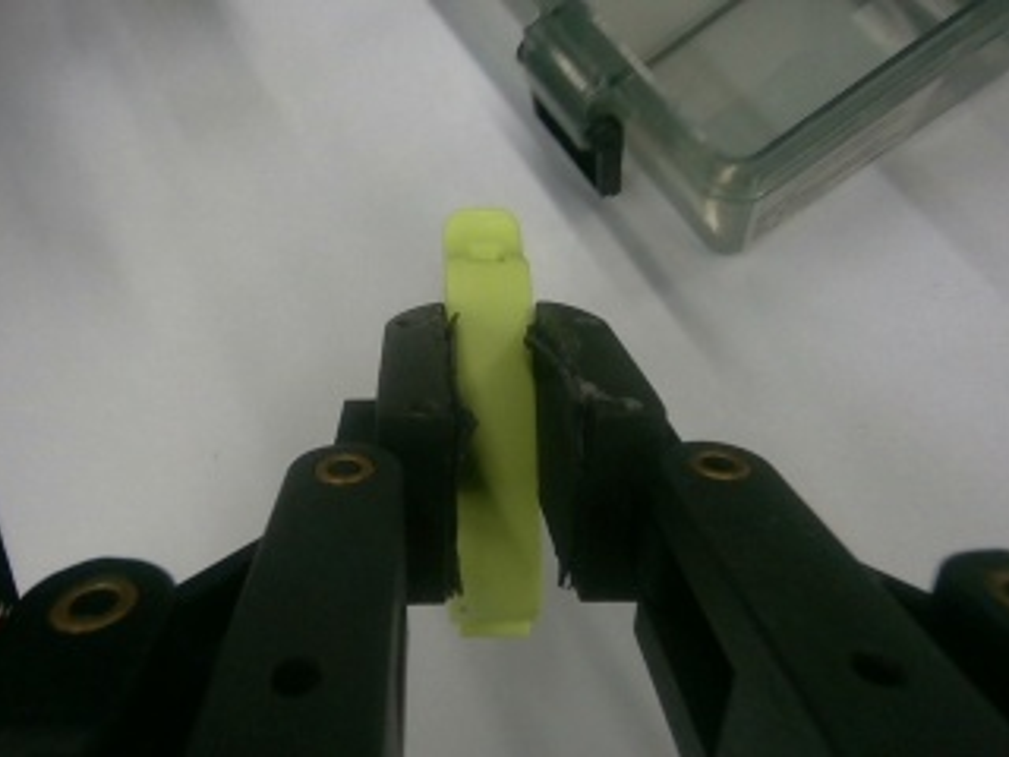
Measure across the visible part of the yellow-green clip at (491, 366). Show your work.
Real size ≈ 6.1 cm
Edges: (487, 209), (498, 634)
Size in pixels = √((498 - 487)² + (634 - 209)²) = 425 px
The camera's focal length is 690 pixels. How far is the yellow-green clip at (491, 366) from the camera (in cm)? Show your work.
Distance = focal length × real size / size in pixels = 690 × 6.1 / 425 = 9.9 cm
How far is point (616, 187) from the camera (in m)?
0.140
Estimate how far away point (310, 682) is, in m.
0.050
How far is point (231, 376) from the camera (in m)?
0.169
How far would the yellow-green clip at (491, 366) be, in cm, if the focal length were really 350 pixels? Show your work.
Distance = focal length × real size / size in pixels = 350 × 6.1 / 425 = 5.0 cm
